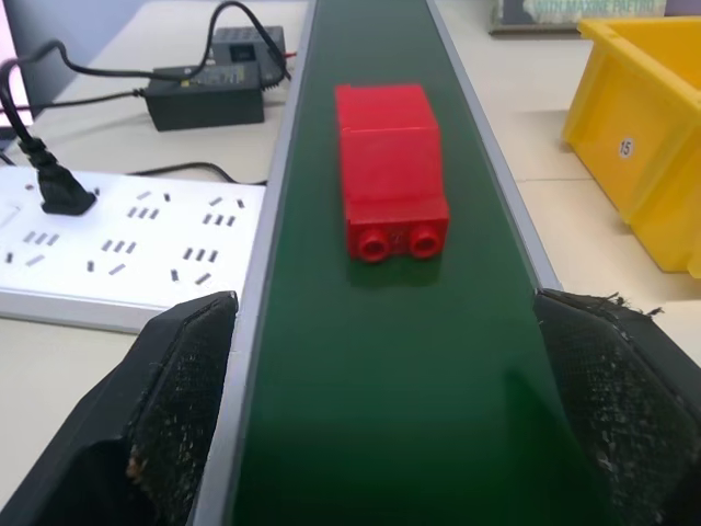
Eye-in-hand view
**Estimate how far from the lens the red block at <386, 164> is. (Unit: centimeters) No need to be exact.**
The camera is 13 centimeters from the red block at <386, 164>.

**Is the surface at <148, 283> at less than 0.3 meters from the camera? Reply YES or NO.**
YES.

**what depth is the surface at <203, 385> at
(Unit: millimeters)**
80 millimeters, roughly.

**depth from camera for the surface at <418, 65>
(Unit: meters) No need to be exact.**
Roughly 0.23 meters.

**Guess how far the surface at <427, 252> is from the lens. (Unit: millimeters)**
Looks like 129 millimeters.

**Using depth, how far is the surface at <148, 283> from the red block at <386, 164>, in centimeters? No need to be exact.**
approx 13 centimeters

